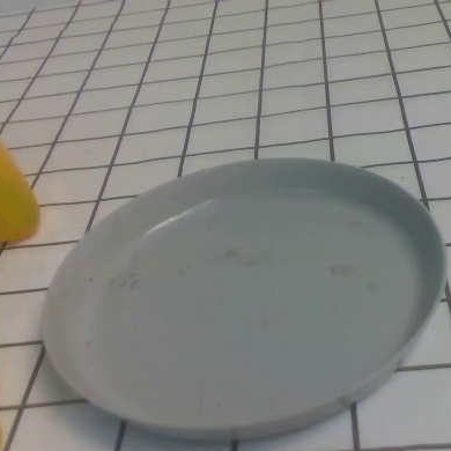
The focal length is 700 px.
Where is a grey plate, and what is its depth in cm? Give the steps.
Position in the image: (243, 289)
Edge pixels: (46, 350), (444, 250)
Apparent span = sqrt((444 - 46)^2 + (350 - 250)^2) = 410 px
Actual span ≈ 19.8 cm
Distance = focal length * actual span / apparent span = 700 * 19.8 / 410 = 33.8 cm
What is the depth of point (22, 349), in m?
0.364
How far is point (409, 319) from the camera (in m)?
0.335
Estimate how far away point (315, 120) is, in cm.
51.5
